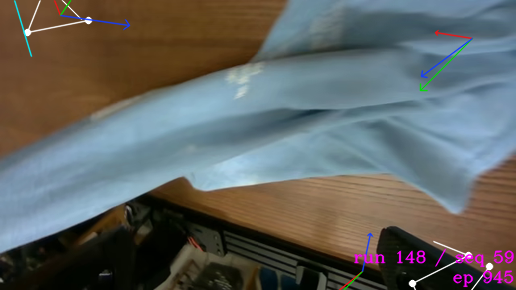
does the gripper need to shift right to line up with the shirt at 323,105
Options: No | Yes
Yes
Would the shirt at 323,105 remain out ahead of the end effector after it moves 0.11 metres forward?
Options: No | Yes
Yes
